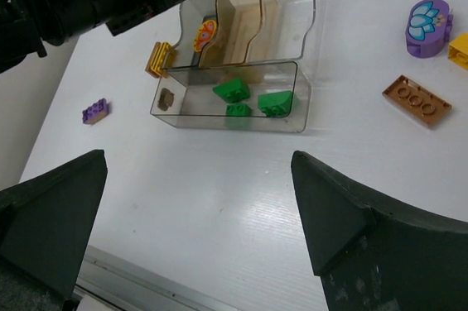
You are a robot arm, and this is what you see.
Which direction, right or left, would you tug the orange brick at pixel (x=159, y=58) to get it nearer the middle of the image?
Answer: right
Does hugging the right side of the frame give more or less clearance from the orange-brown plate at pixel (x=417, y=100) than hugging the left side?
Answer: less
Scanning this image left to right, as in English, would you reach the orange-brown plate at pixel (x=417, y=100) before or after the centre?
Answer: after
